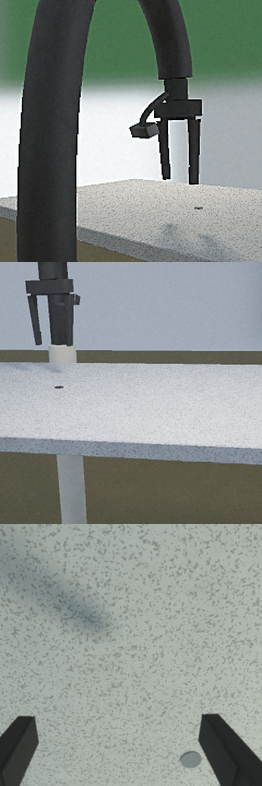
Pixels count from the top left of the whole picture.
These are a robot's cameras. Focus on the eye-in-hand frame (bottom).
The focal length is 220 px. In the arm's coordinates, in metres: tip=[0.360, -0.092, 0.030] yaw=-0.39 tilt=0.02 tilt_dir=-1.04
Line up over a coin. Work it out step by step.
Coin: at (191, 759)
Spot straight below the gripper: (115, 666)
Error right in the picture ≈ 0.076 m
Error up in the picture ≈ -0.103 m
Picture right, in the arm's axes = (cos(yaw), sin(yaw)) = (cos(-0.39), sin(-0.39)) = (0.925, -0.380)
Picture up, in the arm's axes = (-sin(yaw), cos(yaw)) = (0.380, 0.925)
Move = error right * picture right + error up * picture up = 0.076 * (0.925, -0.380) + (-0.103) * (0.380, 0.925) = (0.031, -0.124) m
Goal = tip + move = (0.360, -0.092) + (0.031, -0.124) = (0.391, -0.216) m
Length of the move = sqrt(0.031^2 + (-0.124)^2) = 0.128 m
Lined up to begin with (within 0.02 m)? 0.128 >= 0.02, so no
